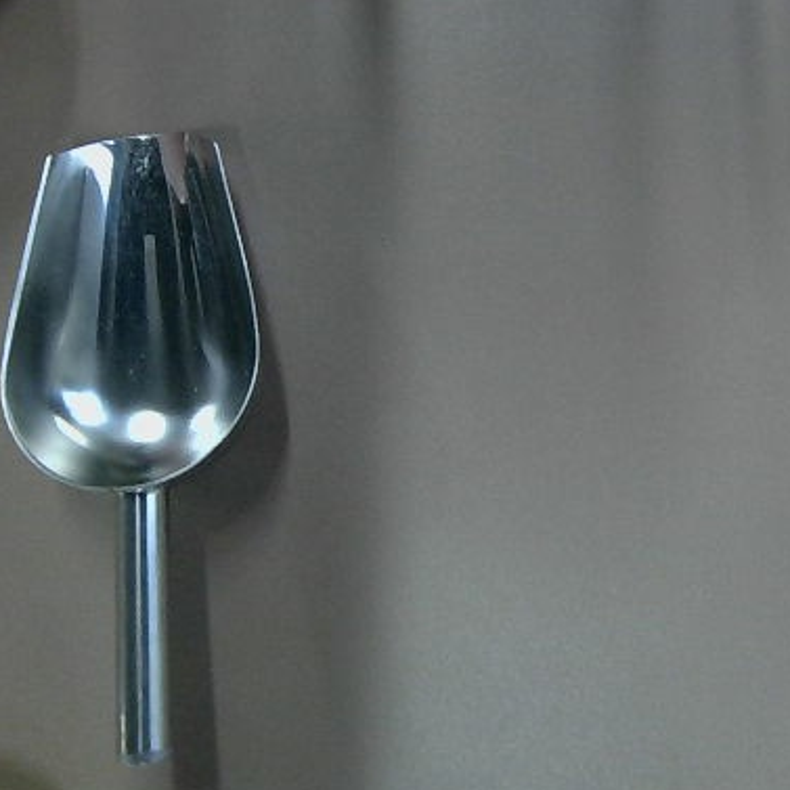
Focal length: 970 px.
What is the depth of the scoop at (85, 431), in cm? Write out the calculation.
Actual size ≈ 7.5 cm
Edge pixels: (5, 414), (203, 458)
Apparent size = √((203 − 5)² + (458 − 414)²) = 203 px
Distance from the camera = focal length × actual size ÷ apparent size = 970 × 7.5 ÷ 203 = 35.8 cm
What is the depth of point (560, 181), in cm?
40.4
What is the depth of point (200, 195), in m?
0.389
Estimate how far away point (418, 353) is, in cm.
40.1
